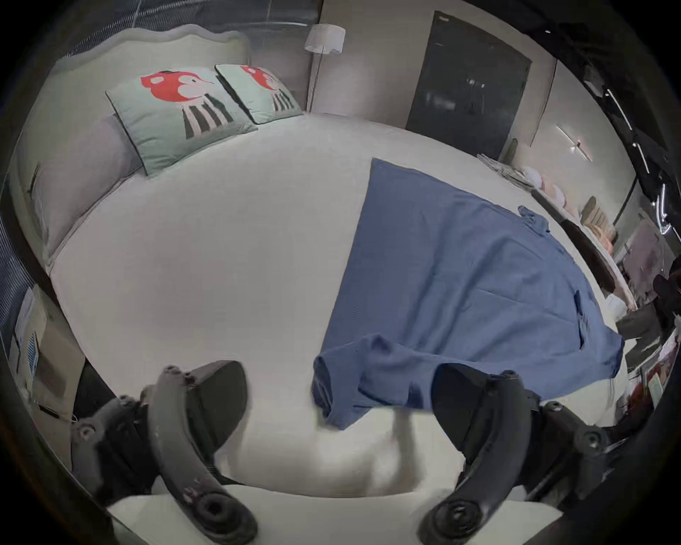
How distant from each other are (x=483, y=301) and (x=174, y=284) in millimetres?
314

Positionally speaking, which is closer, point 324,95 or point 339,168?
point 339,168

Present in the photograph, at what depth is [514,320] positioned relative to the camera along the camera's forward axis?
169 millimetres

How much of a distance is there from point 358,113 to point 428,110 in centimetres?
93.6

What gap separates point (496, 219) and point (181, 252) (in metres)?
0.514

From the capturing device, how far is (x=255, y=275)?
0.166 meters

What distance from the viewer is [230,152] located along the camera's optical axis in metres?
0.373

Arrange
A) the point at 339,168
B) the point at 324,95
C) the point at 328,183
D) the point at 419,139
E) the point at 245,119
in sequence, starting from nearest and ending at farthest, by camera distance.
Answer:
the point at 328,183
the point at 339,168
the point at 245,119
the point at 419,139
the point at 324,95

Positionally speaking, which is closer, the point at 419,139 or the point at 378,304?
the point at 378,304

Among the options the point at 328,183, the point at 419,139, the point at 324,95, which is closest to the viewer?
the point at 328,183

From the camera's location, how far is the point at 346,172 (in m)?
0.337

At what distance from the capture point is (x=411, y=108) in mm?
1934

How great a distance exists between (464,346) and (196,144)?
2.114 ft

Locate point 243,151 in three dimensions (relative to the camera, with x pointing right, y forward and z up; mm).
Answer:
(-229, 381, 283)

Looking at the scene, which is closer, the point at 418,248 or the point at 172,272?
the point at 172,272

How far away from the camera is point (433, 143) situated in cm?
87.9

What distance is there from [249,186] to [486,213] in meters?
0.437

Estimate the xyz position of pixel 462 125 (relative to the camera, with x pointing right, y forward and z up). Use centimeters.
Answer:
(163.0, 189.8, 197.3)

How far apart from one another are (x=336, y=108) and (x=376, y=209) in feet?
9.038

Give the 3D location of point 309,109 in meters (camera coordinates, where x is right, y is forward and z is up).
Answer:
(-0.422, 2.100, 2.166)

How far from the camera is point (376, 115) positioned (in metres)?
2.097

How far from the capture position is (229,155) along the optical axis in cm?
36.2

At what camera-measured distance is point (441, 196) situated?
0.332 metres
